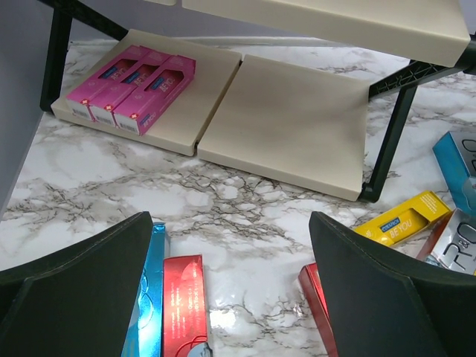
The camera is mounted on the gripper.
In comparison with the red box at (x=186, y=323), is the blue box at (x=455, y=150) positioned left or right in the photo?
right
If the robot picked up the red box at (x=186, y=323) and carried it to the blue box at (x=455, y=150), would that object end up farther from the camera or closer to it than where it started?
farther
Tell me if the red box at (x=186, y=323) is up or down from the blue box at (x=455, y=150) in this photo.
down
